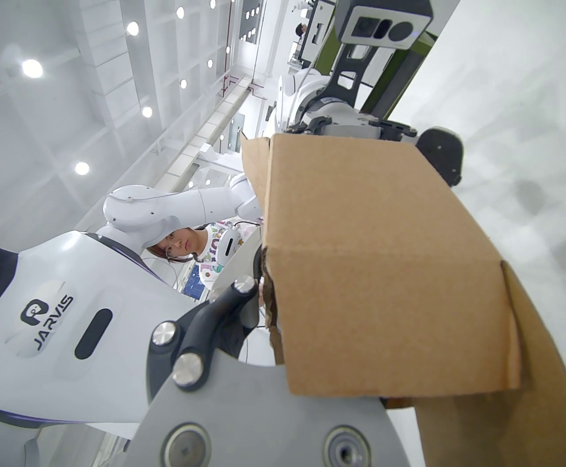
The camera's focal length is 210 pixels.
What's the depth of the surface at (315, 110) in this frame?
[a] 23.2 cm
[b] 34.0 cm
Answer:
a
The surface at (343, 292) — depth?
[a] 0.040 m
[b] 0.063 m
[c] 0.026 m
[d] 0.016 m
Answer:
b
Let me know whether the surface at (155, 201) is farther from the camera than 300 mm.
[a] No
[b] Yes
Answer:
b
